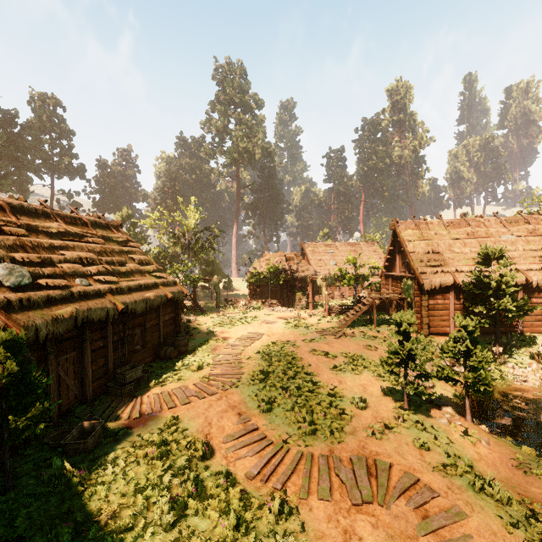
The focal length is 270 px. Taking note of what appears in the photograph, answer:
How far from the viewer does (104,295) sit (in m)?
10.8

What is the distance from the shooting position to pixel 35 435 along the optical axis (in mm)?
7977

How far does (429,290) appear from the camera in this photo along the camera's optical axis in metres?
17.6

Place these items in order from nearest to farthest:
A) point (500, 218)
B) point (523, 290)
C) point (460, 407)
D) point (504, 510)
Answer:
point (504, 510) → point (460, 407) → point (523, 290) → point (500, 218)

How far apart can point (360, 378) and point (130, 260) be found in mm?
13424

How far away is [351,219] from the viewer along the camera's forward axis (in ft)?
244

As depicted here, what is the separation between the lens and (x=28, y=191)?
140ft

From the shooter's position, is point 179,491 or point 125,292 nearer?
point 179,491

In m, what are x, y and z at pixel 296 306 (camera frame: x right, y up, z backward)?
(2.74, -3.73, -28.78)

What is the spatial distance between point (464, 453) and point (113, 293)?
13.6 metres

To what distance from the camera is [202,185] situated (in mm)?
73125

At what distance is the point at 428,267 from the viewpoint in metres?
17.9

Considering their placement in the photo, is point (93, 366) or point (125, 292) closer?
point (93, 366)

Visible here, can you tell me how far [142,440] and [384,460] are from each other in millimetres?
6704

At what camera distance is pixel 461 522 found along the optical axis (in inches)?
226

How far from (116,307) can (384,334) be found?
51.8 feet

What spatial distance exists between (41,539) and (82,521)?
618 millimetres

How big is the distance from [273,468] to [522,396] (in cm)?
1233

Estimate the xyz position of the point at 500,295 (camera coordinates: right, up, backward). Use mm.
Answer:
(12435, -1305, -14656)

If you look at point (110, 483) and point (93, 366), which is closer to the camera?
point (110, 483)

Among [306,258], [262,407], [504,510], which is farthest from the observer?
[306,258]

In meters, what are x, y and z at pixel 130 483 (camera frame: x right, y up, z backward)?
(-3.17, -4.79, -6.12)

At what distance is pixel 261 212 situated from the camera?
238 feet
